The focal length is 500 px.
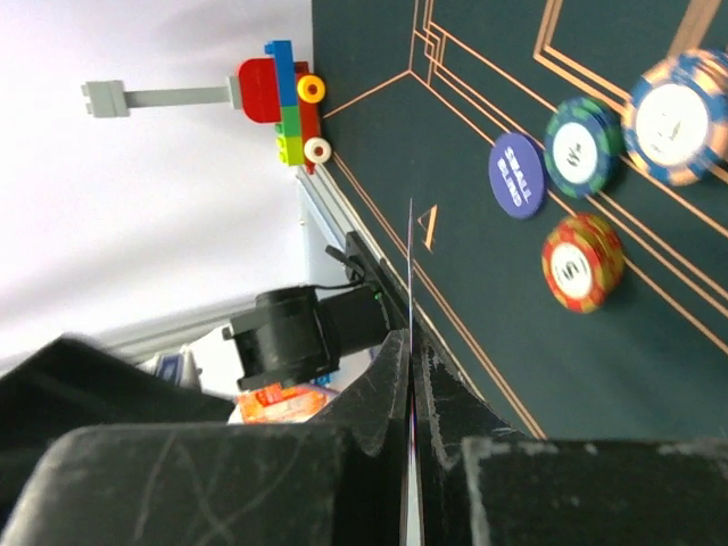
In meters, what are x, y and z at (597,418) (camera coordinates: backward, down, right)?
(-0.260, 0.081, 0.130)

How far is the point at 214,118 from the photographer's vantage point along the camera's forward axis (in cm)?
61.6

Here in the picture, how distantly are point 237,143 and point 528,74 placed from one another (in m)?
0.476

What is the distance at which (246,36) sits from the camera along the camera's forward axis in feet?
1.854

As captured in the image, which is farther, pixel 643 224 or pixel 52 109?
pixel 52 109

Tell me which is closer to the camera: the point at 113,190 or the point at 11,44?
the point at 11,44

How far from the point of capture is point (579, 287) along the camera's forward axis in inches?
8.84

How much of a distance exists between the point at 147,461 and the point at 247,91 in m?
0.535

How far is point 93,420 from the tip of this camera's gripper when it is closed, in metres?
0.131

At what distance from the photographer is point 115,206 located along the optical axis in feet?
2.108

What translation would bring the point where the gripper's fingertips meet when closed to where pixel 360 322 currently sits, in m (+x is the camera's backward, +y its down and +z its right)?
(-0.333, 0.020, -0.017)

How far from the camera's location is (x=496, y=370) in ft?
1.145

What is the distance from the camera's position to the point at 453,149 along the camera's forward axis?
330 mm

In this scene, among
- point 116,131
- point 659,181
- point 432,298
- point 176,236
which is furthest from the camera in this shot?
point 176,236

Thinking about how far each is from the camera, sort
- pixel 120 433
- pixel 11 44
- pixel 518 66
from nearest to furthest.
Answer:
pixel 120 433 → pixel 518 66 → pixel 11 44

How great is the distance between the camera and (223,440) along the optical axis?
3.5 centimetres

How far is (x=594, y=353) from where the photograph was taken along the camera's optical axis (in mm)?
250

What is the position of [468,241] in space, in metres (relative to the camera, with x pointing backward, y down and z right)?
(-0.341, -0.022, 0.073)

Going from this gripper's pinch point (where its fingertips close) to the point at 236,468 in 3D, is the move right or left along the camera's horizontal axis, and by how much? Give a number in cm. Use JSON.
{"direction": "left", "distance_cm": 2.2}

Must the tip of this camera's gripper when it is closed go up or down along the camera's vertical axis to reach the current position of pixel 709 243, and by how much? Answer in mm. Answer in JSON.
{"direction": "up", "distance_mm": 39}

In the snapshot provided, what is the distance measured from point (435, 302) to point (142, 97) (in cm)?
34.6

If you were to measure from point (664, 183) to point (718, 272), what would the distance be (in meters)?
0.041

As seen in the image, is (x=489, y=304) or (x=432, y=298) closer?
(x=489, y=304)

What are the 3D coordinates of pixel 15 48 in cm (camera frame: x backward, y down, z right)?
(-50.0, -21.1, -32.5)

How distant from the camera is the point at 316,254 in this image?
0.754 meters

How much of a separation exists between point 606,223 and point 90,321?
2.387 ft

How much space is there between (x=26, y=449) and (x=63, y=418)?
0.78 inches
